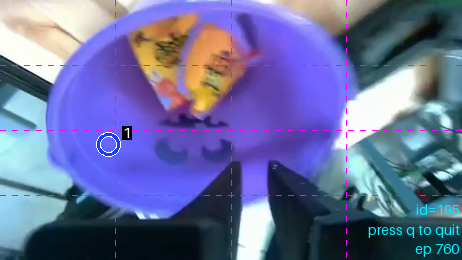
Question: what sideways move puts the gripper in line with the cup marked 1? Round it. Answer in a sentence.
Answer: Measured sideways from the fingers, the position of the cup marked 1 is 9 centimeters to the left.

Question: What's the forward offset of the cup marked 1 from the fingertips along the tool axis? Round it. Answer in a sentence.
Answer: Along the gripper's pointing direction, the cup marked 1 lies ahead of the fingertips by 3 centimeters.

